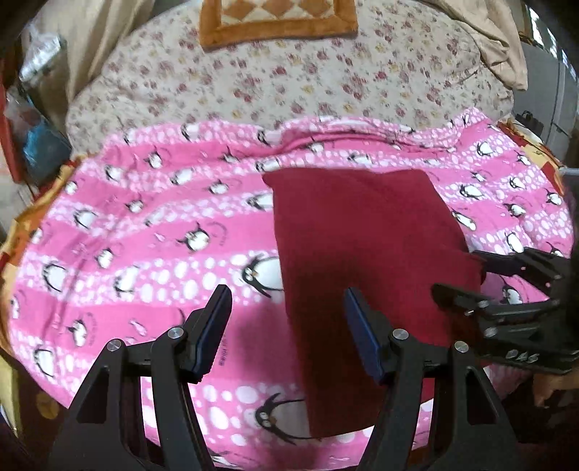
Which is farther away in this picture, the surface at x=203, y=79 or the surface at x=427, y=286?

surface at x=203, y=79

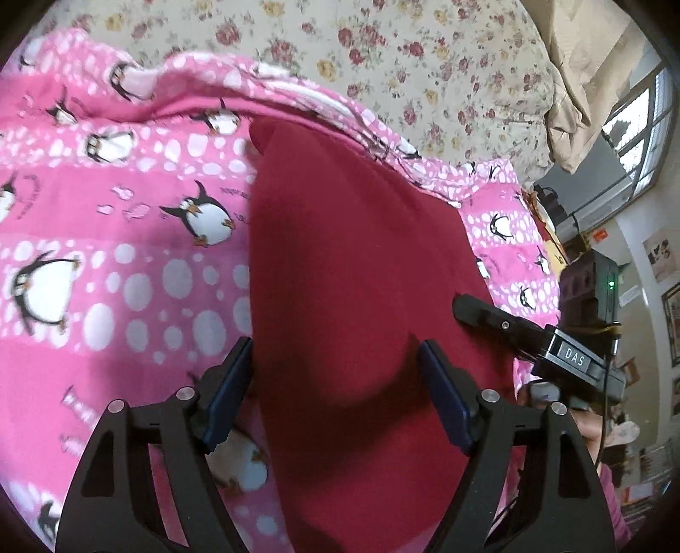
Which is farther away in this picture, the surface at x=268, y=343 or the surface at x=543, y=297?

surface at x=543, y=297

